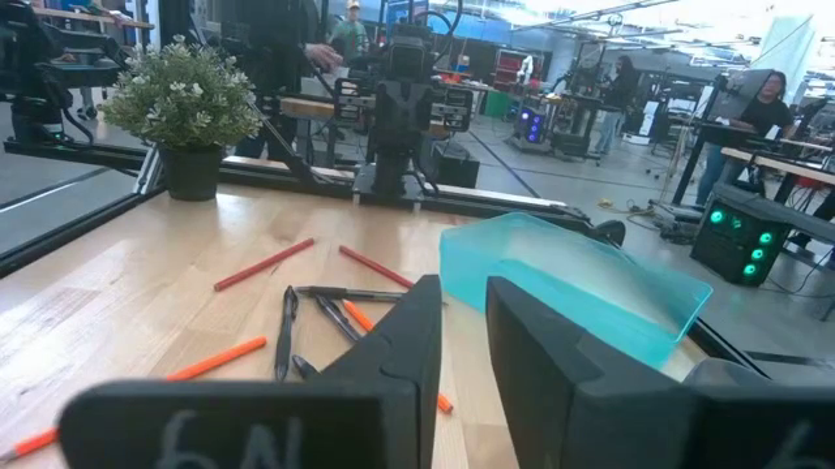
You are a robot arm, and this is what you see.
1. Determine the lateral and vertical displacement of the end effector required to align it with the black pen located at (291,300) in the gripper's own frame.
13.8 centimetres to the left, 15.7 centimetres down
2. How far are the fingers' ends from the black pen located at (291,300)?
34.9 centimetres
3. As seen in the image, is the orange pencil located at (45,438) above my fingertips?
no
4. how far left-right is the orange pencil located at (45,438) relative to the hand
4.1 centimetres to the left
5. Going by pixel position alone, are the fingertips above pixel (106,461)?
yes
